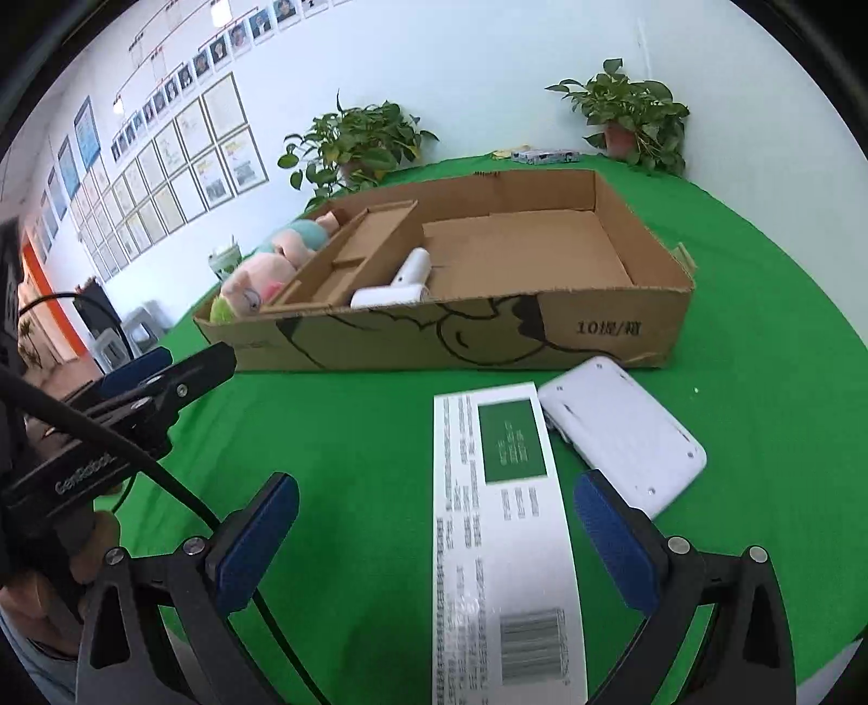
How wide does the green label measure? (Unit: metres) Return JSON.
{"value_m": 0.029}
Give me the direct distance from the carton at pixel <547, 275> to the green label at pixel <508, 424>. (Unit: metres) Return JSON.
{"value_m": 0.217}
